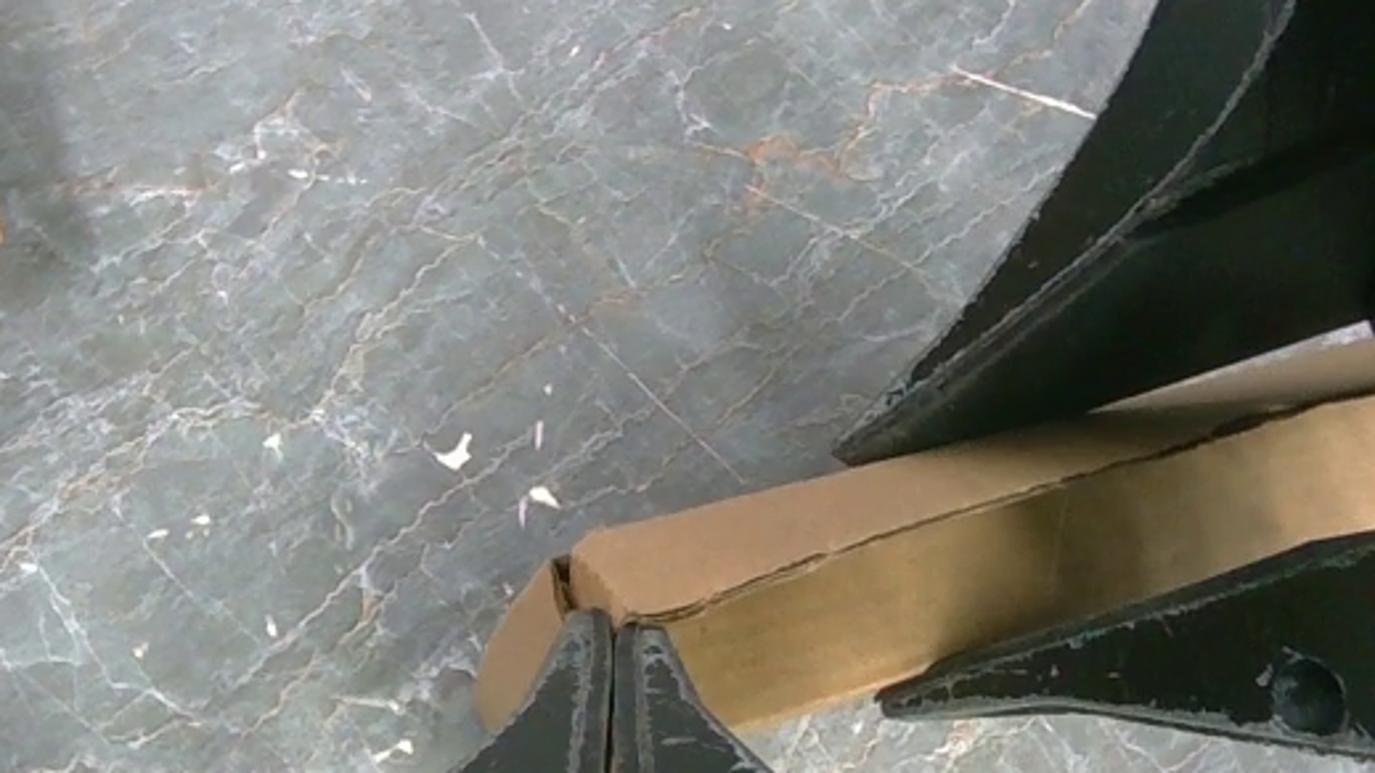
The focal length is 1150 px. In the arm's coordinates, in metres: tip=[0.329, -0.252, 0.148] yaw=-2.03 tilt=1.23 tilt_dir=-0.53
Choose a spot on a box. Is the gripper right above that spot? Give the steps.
Box: pixel (819, 586)
Going straight down, the gripper lands at: (516, 762)
Gap right in the picture: about 0.029 m
Gap up in the picture: about 0.009 m
Picture right, in the arm's axes = (cos(yaw), sin(yaw)) = (cos(-2.03), sin(-2.03)) = (-0.443, -0.896)
Picture up, in the arm's axes = (-sin(yaw), cos(yaw)) = (0.896, -0.443)
Move = gap right * picture right + gap up * picture up = 0.029 * (-0.443, -0.896) + 0.009 * (0.896, -0.443) = (-0.005, -0.030) m
Target = tip + move = (0.329, -0.252) + (-0.005, -0.030) = (0.324, -0.282) m
Distance to move = sqrt((-0.005)^2 + (-0.030)^2) = 0.030 m
Lined up (within 0.02 m)? 0.030 >= 0.02, so no
